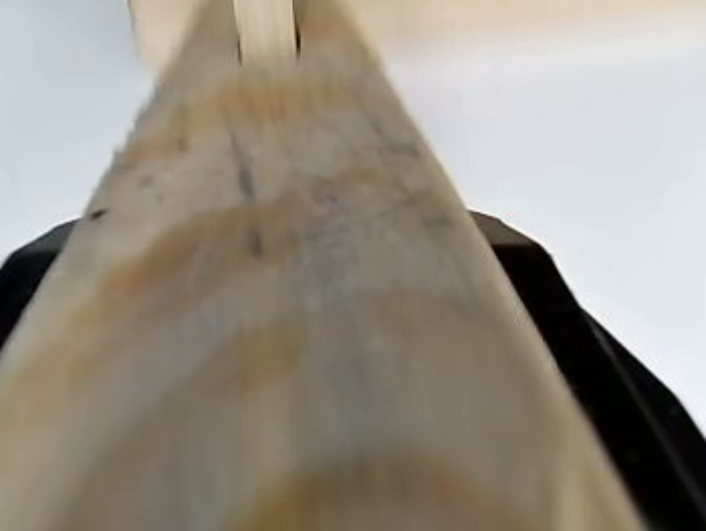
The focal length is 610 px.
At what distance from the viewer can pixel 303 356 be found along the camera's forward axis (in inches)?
2.45

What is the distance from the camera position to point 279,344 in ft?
0.206

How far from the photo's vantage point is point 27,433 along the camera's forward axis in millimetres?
53

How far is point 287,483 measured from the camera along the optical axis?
0.171 feet

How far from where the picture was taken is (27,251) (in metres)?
0.069

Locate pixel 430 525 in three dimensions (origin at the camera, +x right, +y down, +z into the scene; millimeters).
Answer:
(6, 20, 51)

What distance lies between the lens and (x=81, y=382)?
0.187 feet

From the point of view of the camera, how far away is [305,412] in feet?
0.189

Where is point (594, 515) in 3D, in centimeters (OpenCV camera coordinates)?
(1.9, 2.0, 5.6)

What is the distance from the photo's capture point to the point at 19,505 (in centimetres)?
4.9

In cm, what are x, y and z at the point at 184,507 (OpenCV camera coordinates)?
(-1.4, 1.9, 5.0)

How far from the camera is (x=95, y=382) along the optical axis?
2.25 inches

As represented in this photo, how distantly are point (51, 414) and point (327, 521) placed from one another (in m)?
0.026
